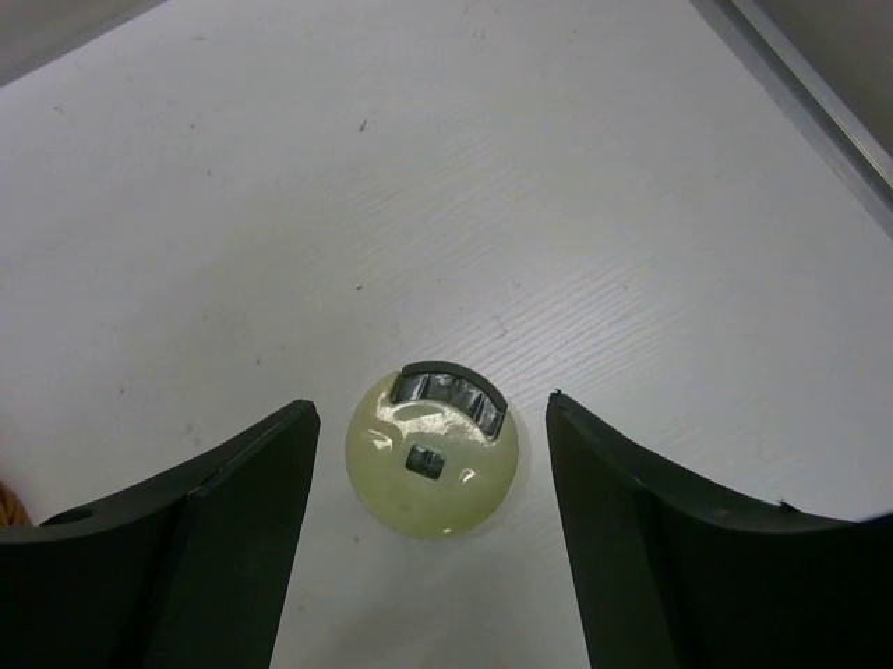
the cream-capped bottle grip opening = 5 centimetres
which nearer the cream-capped bottle vs the metal edge strip = The cream-capped bottle
spatial distance the metal edge strip @ [809, 96] to the cream-capped bottle @ [433, 453] = 28 centimetres
